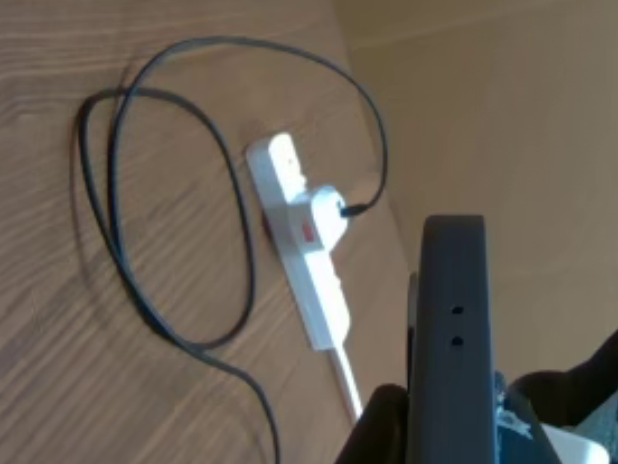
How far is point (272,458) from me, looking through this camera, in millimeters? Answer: I'd say 603 mm.
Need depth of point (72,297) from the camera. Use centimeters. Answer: 43.3 cm or so.
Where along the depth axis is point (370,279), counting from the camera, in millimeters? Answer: Point (370,279) sits about 920 mm away.
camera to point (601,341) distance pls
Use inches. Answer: The camera is 41.6 in from point (601,341).
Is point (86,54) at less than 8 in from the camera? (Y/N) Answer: N
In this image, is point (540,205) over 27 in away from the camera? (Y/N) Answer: Y
